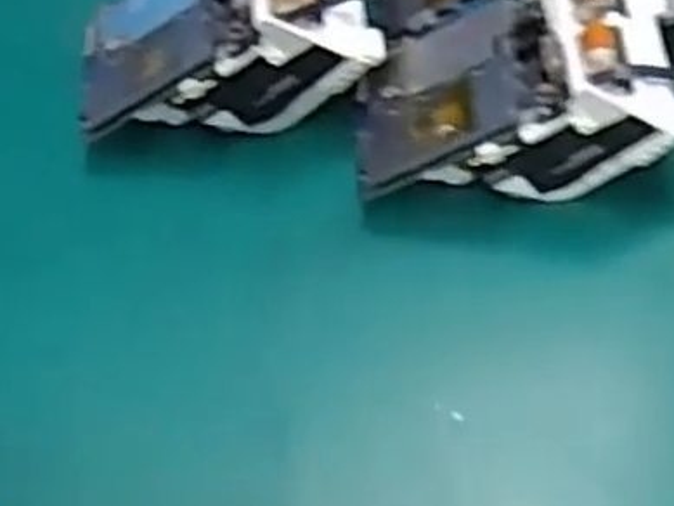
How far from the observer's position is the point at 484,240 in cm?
42.0

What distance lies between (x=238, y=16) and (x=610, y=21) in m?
0.131

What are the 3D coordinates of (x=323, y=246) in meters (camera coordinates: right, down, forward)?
(-0.005, -0.002, 0.432)

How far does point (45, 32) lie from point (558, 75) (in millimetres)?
322

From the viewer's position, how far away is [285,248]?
0.437 m

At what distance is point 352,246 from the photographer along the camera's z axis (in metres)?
0.428

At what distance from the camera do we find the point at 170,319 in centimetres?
44.0

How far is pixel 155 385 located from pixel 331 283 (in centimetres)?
7.0

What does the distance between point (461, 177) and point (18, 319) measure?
169mm

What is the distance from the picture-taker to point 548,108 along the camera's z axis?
38.9 centimetres

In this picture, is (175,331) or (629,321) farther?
(175,331)

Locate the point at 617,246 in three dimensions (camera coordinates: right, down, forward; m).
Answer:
(0.095, -0.002, 0.408)

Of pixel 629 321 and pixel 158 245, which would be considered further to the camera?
pixel 158 245

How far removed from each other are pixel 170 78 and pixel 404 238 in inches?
4.01

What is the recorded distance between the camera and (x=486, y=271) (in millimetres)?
413

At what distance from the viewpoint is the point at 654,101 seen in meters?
0.397

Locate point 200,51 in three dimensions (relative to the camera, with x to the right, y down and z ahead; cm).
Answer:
(-4.9, -7.2, 43.5)

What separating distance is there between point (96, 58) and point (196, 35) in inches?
2.20

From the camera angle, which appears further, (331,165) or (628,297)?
(331,165)

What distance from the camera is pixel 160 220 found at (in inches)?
18.11

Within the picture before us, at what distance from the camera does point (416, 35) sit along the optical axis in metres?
0.445
